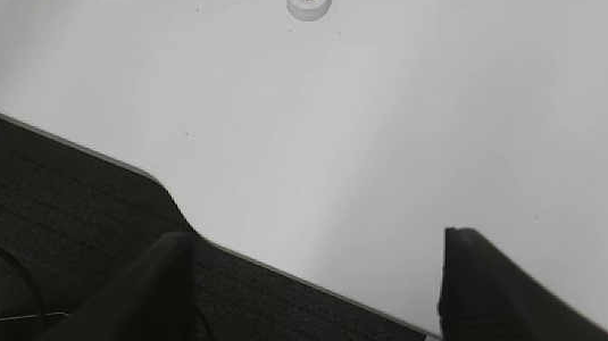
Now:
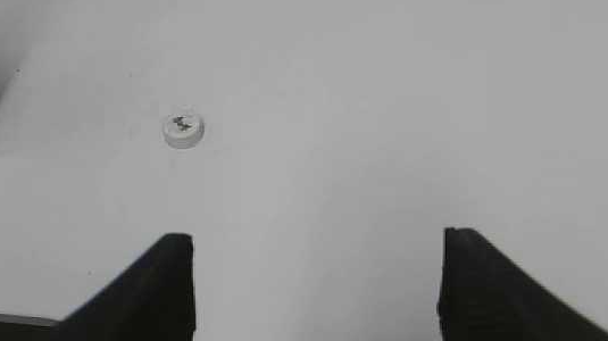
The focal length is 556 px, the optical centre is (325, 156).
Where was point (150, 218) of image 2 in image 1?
[254, 92]
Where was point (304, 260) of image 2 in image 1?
[403, 182]
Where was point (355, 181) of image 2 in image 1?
[483, 108]
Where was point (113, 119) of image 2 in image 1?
out of view
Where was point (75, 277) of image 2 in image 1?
[170, 134]
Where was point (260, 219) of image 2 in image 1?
[368, 124]
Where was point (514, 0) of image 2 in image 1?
out of view
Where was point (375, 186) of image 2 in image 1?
[505, 121]
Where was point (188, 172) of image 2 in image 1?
[302, 50]
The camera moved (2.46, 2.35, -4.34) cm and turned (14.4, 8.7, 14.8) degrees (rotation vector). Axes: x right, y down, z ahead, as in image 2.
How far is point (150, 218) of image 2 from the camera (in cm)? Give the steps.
In image 1: (254, 92)
Lens distortion: small
With the camera's turn undone = (254, 92) rotated by (-14.4, -8.7, -14.8) degrees = (169, 264)
Parallax in y = 264 - 218 = 46 px
Pixels from centre = 264 - 156 = 108 px
Depth = (focal length * move down - pixels from centre * move ahead) / parallax = (556 * 2.35 - 108 * (-4.34)) / 46 = (1306.6 - (-468.72)) / 46 = 1775.32 / 46 = 38.6 cm
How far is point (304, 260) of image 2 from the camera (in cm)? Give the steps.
In image 1: (403, 182)
Lens distortion: small
With the camera's turn undone = (403, 182) rotated by (-14.4, -8.7, -14.8) degrees = (343, 314)
Parallax in y = 314 - 260 = 54 px
Pixels from centre = 314 - 156 = 158 px
Depth = (focal length * move down - pixels from centre * move ahead) / parallax = (556 * 2.35 - 158 * (-4.34)) / 54 = (1306.6 - (-685.72)) / 54 = 1992.32 / 54 = 36.9 cm
